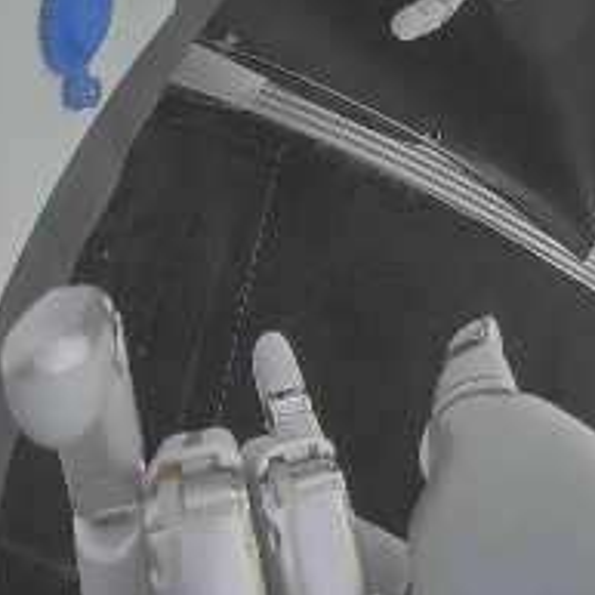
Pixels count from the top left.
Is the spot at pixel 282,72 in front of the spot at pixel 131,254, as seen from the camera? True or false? False
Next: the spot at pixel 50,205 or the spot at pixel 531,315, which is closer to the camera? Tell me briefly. It's the spot at pixel 50,205.
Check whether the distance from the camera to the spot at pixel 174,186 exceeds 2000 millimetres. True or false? False
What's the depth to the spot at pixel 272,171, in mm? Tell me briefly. Depth: 906 millimetres.
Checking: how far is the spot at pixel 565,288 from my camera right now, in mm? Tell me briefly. Somewhere near 966 millimetres.
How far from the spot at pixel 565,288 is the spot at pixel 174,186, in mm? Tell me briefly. Somewhere around 985 millimetres.
